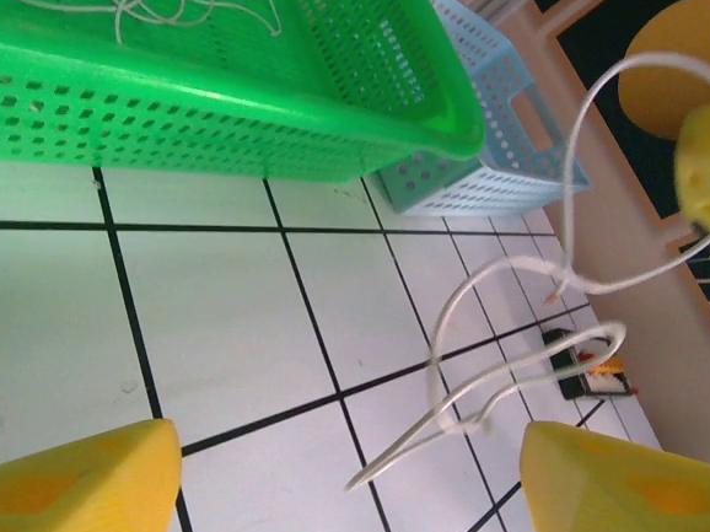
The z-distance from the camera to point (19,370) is 16.1 cm.
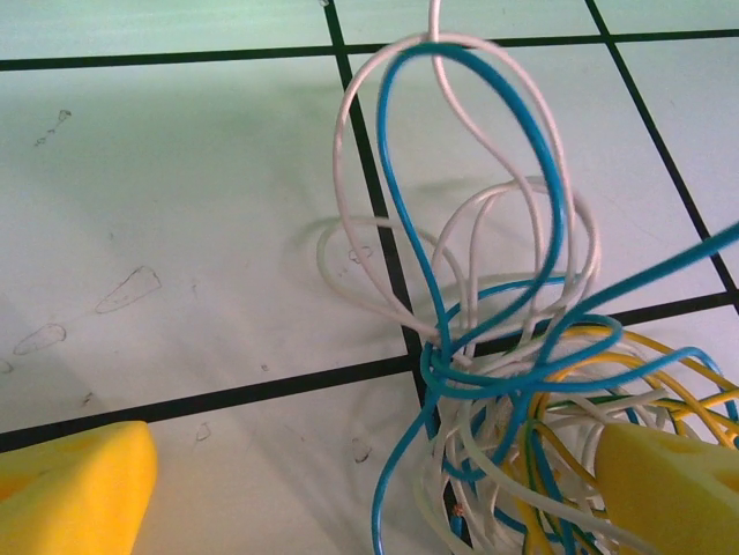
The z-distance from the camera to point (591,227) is 13.5 cm.
